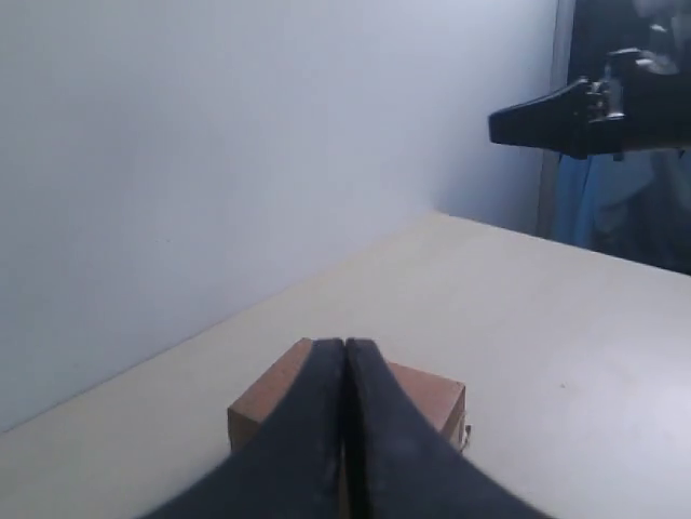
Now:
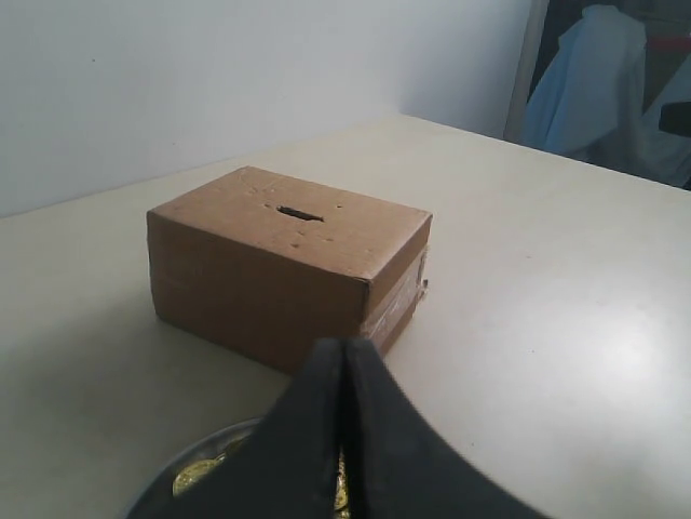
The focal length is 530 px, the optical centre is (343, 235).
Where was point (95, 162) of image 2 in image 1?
[172, 320]
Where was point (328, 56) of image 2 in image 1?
[362, 182]
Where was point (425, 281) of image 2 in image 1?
[468, 429]
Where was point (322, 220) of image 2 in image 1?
hidden
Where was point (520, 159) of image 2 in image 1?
[552, 258]
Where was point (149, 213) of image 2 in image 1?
[229, 410]
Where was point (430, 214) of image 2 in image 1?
[463, 385]
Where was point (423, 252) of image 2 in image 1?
[461, 418]
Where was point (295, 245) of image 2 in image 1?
hidden
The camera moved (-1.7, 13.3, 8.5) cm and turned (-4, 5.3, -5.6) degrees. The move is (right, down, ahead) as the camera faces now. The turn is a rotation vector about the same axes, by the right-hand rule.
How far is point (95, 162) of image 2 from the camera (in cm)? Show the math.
Match in image 1: (172, 320)
Lens distortion: small
Without the rotation = (172, 320) rotated by (4, -5.3, 5.6) degrees = (112, 265)
Disparity in y = 265 − 162 = 103 px
Pixels from centre = 265 − 235 = 30 px
Depth = (focal length × move down − pixels from centre × move ahead) ÷ disparity = (530 × 13.3 − 30 × 8.5) ÷ 103 = (7049 − 255) ÷ 103 = 6794 ÷ 103 = 66.0 cm
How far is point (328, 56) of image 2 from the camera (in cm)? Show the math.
Match in image 1: (362, 182)
Lens distortion: small
Without the rotation = (362, 182) rotated by (4, -5.3, 5.6) degrees = (320, 144)
Disparity in y = 144 − 56 = 88 px
Pixels from centre = 144 − 235 = -91 px
Depth = (focal length × move down − pixels from centre × move ahead) ÷ disparity = (530 × 13.3 − (-91) × 8.5) ÷ 88 = (7049 − (-773.5)) ÷ 88 = 7822.5 ÷ 88 = 88.9 cm
